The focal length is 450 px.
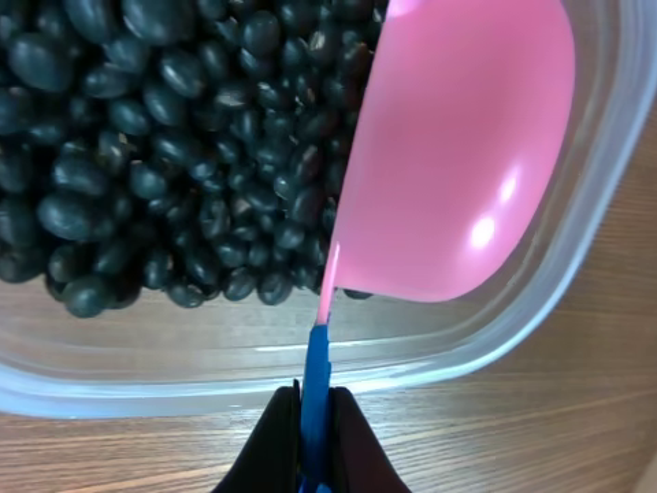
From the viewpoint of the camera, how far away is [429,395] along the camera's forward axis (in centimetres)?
24.9

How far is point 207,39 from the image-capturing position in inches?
3.50

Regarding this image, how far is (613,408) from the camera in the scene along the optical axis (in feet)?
1.20

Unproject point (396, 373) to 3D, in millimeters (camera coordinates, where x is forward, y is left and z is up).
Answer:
(229, -35, -65)

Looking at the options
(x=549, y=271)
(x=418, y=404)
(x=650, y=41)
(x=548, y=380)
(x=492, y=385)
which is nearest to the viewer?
(x=650, y=41)

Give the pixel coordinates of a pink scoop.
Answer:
(461,151)

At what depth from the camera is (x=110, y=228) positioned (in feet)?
0.29

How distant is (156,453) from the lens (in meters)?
0.18

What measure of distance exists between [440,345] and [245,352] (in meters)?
0.11

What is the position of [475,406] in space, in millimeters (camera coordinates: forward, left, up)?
(275, -90, -98)

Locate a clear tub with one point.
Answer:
[594,175]

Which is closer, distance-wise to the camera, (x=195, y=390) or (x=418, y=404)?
(x=195, y=390)

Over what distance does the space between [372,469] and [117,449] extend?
15.3 cm

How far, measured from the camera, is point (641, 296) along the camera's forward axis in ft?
1.02

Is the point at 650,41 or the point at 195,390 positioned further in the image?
the point at 195,390

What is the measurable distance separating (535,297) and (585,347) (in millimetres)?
216

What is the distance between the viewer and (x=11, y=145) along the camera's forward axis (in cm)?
7.9

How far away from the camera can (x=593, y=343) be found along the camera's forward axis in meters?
0.31

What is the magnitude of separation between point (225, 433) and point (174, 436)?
2.2 centimetres
